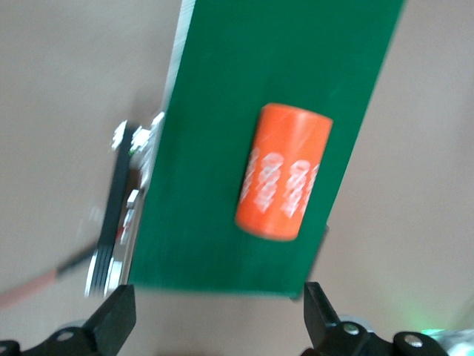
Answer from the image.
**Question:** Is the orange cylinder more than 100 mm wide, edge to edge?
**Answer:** No.

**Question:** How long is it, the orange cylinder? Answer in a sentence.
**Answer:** The longest measurement of the orange cylinder is around 93 mm.

